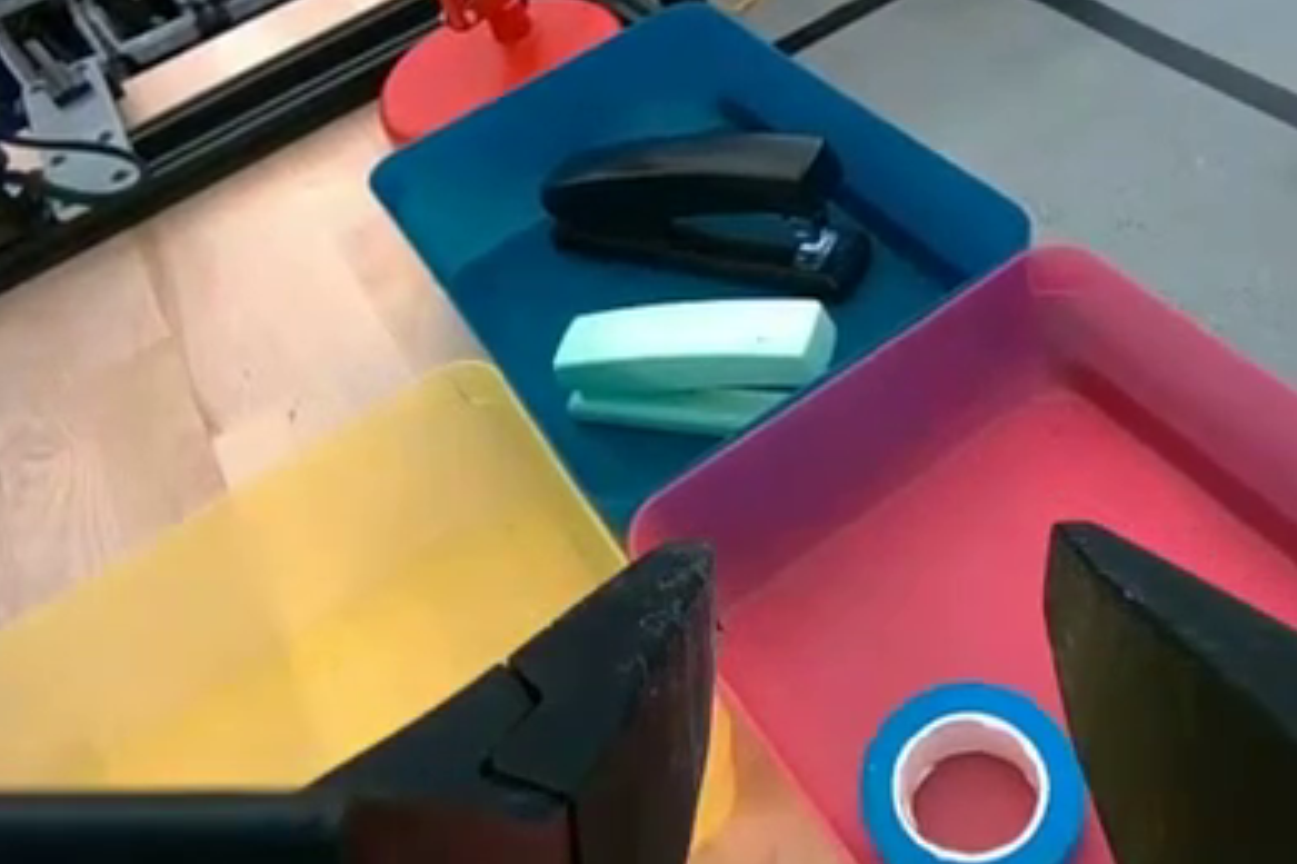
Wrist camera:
Q1. If pixel size alone were used to judge real size, would that method underestimate or overestimate the black stapler @ x=708, y=205 relative to the blue tape roll @ x=965, y=715?
A1. underestimate

Q2. To retreat from the pink bin @ x=1055, y=408, should a gripper at the image's centre head right or left in the picture?
A2. left

Q3. Working rightmost-first in the camera view, which should be grasped before the other, the black stapler @ x=708, y=205 or the blue tape roll @ x=965, y=715?
A3. the blue tape roll

Q4. Which way, right or left, would the blue tape roll @ x=965, y=715 travel in the picture if someone kicked it straight at the black stapler @ x=708, y=205?
A4. left

